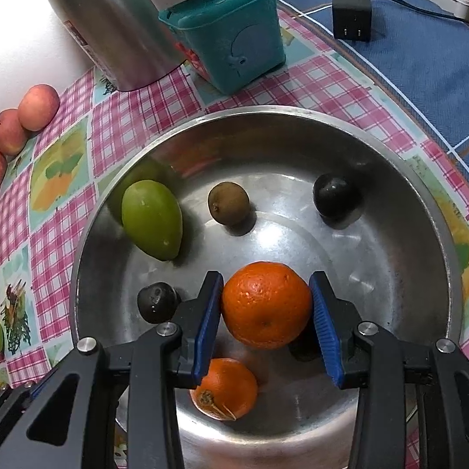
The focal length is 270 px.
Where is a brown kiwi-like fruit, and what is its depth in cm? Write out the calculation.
Pixel: (229, 202)
Edge pixels: (218, 183), (238, 223)
Apparent size = sqrt((238 - 218)^2 + (223 - 183)^2) = 45 px
Physical size: about 2.6 cm
Distance from the camera = focal length * physical size / apparent size = 270 * 2.6 / 45 = 15.6 cm
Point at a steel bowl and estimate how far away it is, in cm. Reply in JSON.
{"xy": [389, 259], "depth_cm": 13.9}
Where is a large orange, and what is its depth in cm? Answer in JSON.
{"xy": [265, 301], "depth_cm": 9.8}
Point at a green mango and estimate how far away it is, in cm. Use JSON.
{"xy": [151, 214], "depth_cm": 15.1}
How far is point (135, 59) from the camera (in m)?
0.22
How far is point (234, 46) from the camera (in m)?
0.17
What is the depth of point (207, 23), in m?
0.15
